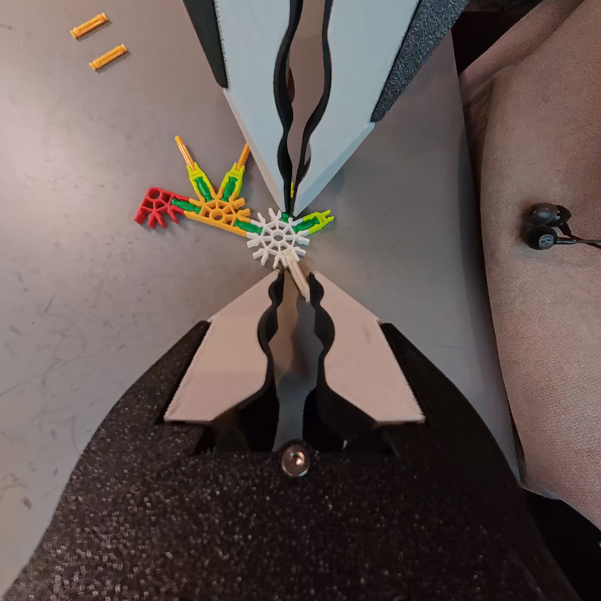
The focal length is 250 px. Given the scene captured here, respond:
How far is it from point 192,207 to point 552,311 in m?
0.208

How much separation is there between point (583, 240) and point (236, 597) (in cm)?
19.0

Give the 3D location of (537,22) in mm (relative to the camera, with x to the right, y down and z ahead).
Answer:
(177, -208, 189)

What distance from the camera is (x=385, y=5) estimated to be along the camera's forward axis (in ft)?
0.247

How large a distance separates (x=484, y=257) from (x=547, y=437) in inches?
4.02

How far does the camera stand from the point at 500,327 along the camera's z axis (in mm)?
148

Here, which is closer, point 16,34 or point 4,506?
point 4,506

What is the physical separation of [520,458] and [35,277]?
299 mm

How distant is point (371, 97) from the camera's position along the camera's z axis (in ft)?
0.310

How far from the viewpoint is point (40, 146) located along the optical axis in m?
0.150

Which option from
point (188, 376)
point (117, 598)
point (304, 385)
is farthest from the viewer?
point (304, 385)

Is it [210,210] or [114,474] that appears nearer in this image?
[114,474]

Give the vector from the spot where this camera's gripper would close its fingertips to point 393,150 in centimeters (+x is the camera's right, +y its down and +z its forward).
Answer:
(6.6, -9.2, 2.7)

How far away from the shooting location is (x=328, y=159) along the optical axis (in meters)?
0.116

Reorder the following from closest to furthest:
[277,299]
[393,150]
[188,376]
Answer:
[188,376], [277,299], [393,150]

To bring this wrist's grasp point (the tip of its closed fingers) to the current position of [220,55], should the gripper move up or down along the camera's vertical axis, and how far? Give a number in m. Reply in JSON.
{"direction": "up", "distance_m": 0.073}

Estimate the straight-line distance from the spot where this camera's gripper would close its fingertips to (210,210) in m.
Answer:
0.067

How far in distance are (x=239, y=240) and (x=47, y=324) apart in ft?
0.367

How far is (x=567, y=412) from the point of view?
124 mm

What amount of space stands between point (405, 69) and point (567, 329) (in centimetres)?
14.4

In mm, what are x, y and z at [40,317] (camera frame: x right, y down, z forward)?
(-140, 9, 135)

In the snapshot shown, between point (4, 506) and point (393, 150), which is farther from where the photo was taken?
point (393, 150)

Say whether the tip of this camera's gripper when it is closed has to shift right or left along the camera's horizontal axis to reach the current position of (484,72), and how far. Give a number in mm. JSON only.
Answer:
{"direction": "right", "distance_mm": 150}

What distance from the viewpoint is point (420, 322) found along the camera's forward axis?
16.1 centimetres

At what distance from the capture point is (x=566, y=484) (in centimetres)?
12.5

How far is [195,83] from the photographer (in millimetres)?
170

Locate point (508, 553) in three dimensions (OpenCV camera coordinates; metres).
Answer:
(0.034, 0.041, 0.041)
